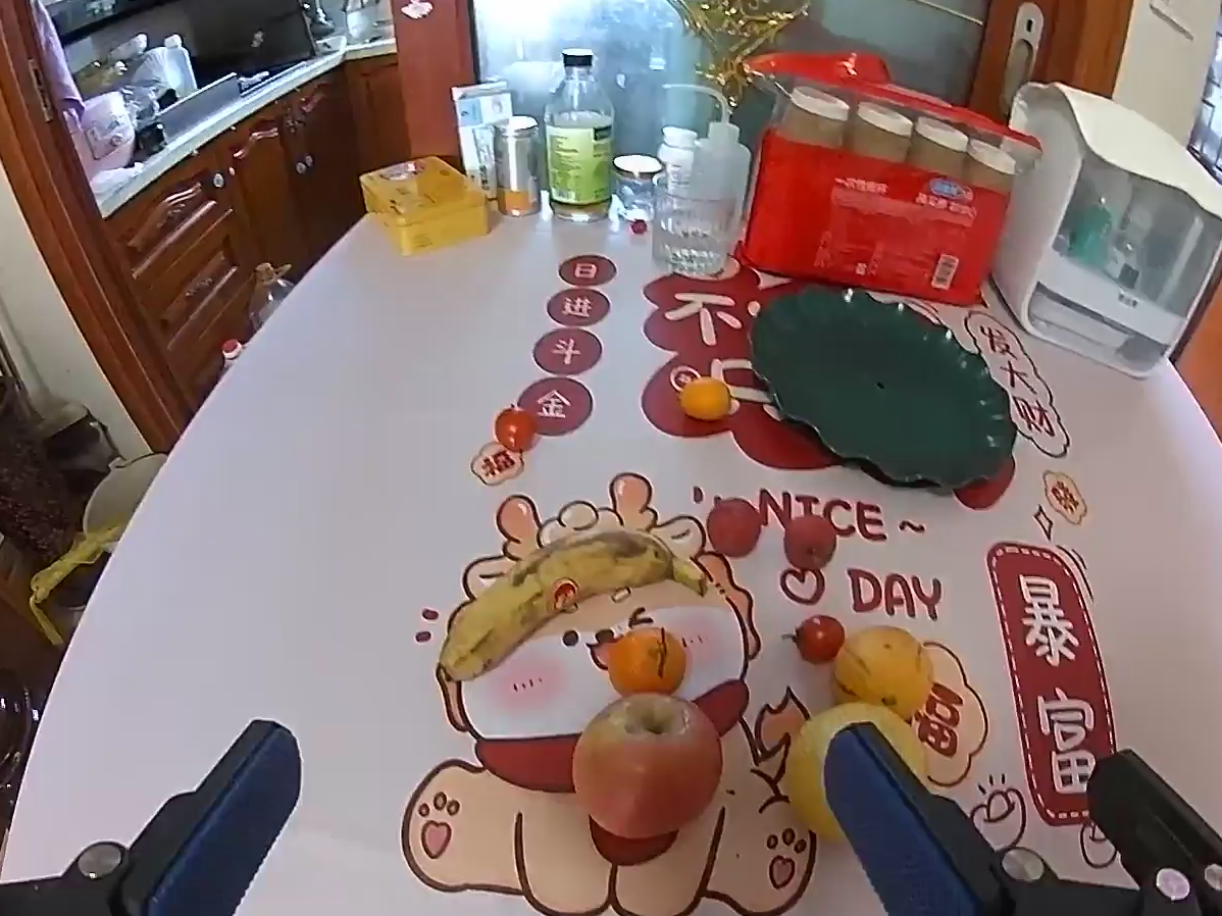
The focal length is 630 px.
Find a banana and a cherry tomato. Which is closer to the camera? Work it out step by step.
Banana: at (572, 570), depth ≈ 33.5 cm
Cherry tomato: at (516, 427), depth ≈ 41.4 cm
Comparison: 33.5 < 41.4
Closer: banana
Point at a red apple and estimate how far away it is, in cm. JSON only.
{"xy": [647, 768], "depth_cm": 25.3}
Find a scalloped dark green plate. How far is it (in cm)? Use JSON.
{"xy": [873, 376], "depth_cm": 46.0}
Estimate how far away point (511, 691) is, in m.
0.329
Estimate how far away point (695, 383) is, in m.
0.425
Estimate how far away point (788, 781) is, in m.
0.262
